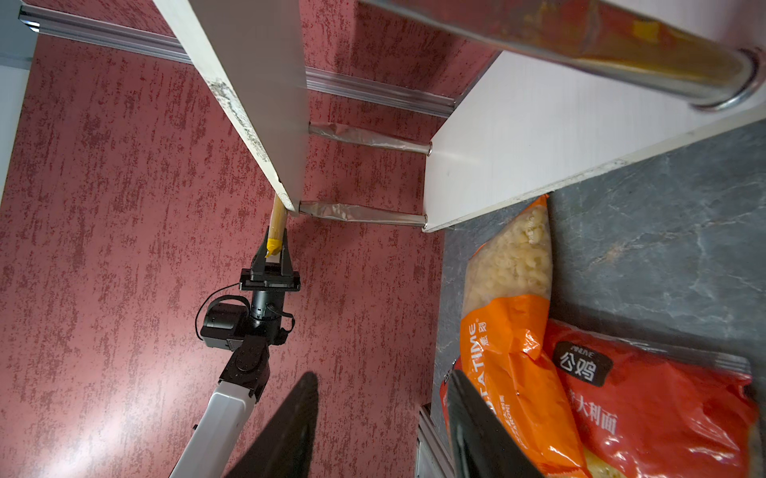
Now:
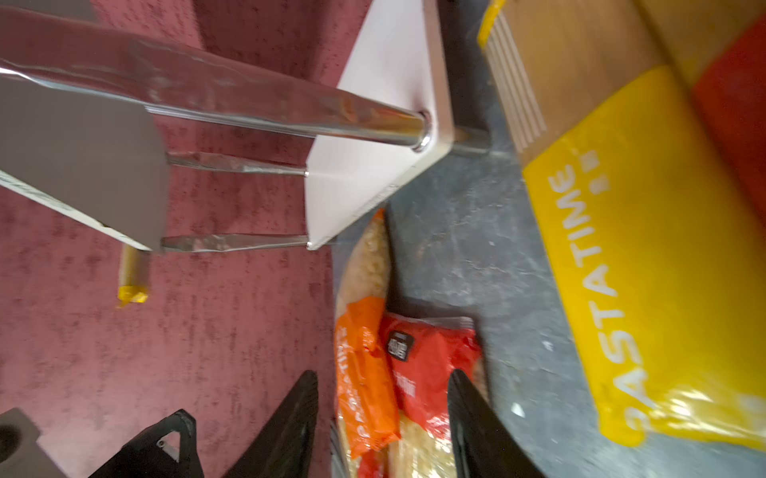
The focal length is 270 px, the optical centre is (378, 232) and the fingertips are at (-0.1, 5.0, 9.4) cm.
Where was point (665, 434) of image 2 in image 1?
out of view
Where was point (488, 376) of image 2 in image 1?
[763, 446]
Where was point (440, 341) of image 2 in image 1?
[674, 376]
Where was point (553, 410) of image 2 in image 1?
out of view
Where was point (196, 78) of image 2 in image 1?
out of view
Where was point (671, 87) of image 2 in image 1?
out of view
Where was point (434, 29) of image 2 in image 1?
out of view
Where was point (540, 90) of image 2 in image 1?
out of view
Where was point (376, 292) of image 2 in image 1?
[538, 292]
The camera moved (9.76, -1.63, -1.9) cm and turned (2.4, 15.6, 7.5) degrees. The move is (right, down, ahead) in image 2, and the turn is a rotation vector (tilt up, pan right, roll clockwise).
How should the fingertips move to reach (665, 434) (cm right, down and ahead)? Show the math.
Match in image 1: out of view, so can't triangulate
Estimated depth ≈ 11.8 cm
Right of the camera ≈ 12.6 cm
Down from the camera ≈ 8.3 cm
From the fingertips = (right, down, depth) - fingertips = (12.6, 8.3, 11.8) - (-0.1, 5.0, 9.4) = (12.7, 3.3, 2.4) cm
Is that point where the fingertips would close? no
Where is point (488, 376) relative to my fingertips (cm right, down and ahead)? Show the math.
Match in image 1: (763, 446)
Lens distortion: small, but non-square pixels can throw off triangulation
Estimated depth ≈ 23.2 cm
Right of the camera ≈ 9.5 cm
Down from the camera ≈ 11.7 cm
From the fingertips = (right, down, depth) - fingertips = (9.5, 11.7, 23.2) - (-0.1, 5.0, 9.4) = (9.6, 6.7, 13.8) cm
Is that point where the fingertips would close? no
